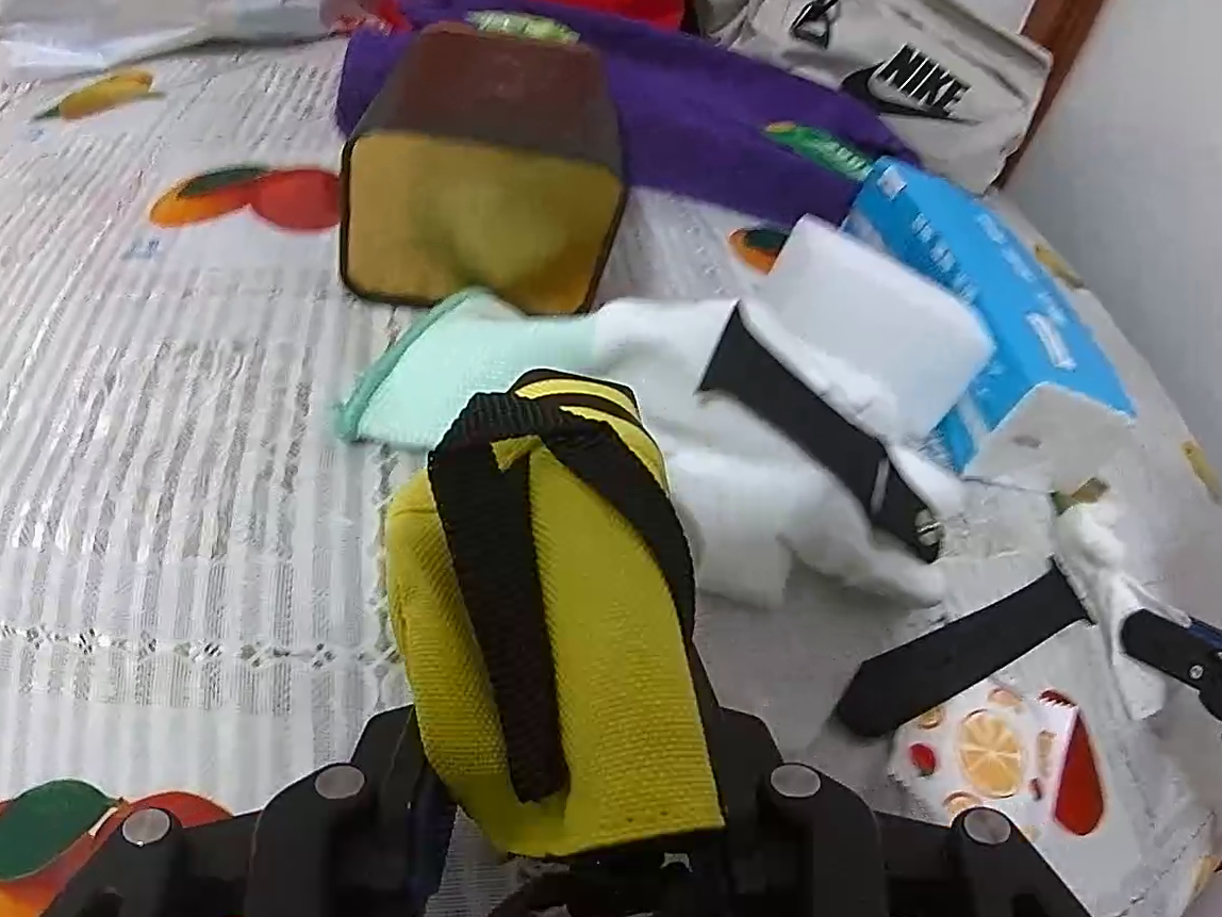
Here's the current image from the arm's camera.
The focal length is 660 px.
Q1. Can you see whether the purple towel or the yellow pouch near [535, 547] is farther from the camera?
A1. The purple towel.

Q2. Set the gripper width for the yellow pouch near [535, 547]: how wide is it?
A2. 42mm.

Q3. Not the pixel distance, the real one: how far is the yellow pouch near [535, 547] from the purple towel near [713, 143]?
A3. 261mm.

